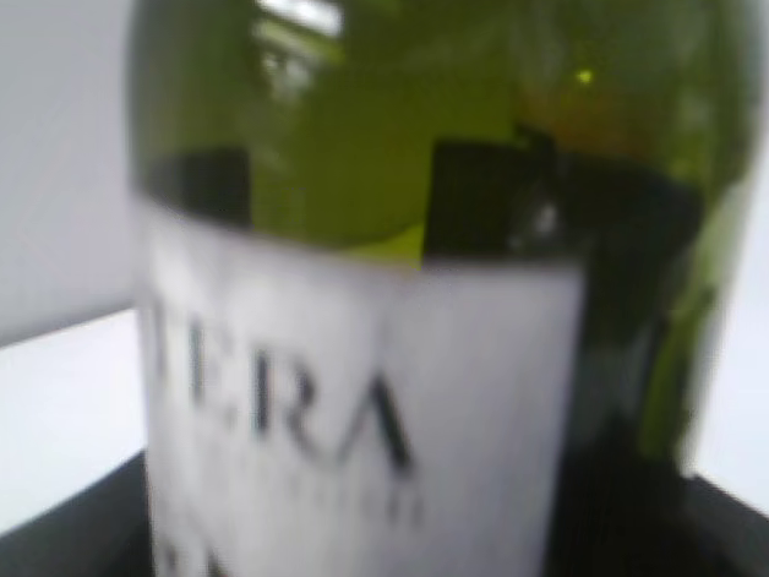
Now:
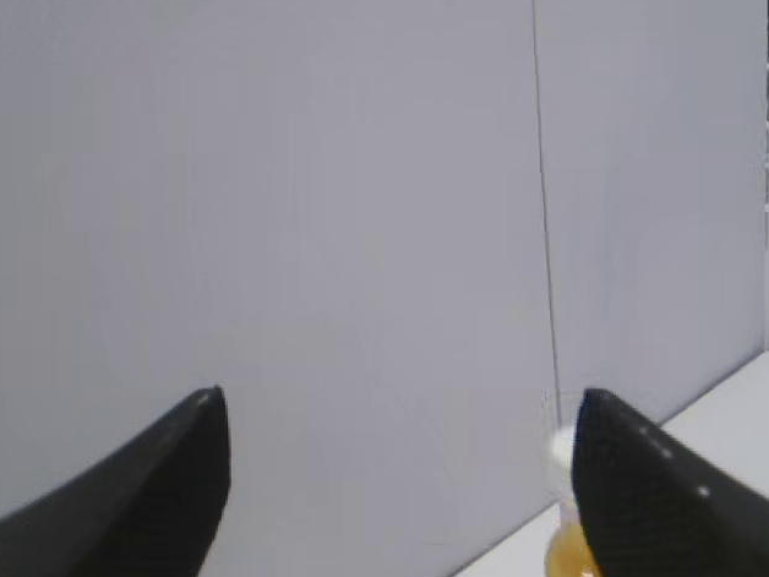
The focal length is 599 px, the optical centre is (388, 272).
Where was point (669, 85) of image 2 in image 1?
out of view
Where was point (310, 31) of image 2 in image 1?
out of view
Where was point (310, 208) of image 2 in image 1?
out of view
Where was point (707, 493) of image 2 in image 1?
on the gripper
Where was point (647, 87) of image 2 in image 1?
out of view
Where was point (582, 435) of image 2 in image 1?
on the gripper
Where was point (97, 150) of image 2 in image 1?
out of view
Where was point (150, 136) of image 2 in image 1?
out of view
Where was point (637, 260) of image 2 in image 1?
out of view
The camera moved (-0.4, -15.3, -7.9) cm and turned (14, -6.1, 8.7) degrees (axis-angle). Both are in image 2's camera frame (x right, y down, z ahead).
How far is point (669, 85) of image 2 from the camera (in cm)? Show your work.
Match in image 1: out of view, so can't triangulate
Estimated depth: about 54.6 cm
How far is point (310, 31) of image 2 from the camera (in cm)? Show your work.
Match in image 1: out of view, so can't triangulate
Estimated depth: about 34.5 cm
